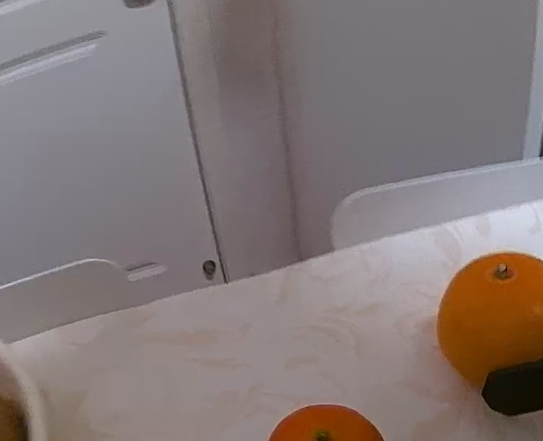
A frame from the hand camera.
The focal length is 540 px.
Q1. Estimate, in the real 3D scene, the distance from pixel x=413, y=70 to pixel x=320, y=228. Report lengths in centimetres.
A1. The distance is about 59.4 cm.

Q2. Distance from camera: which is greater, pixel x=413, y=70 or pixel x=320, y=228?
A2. The farther one is pixel x=320, y=228.

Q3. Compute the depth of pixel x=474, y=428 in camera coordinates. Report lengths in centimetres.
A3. 17.9 cm or so.

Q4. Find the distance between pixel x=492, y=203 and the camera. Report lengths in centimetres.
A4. Close to 28.6 cm.

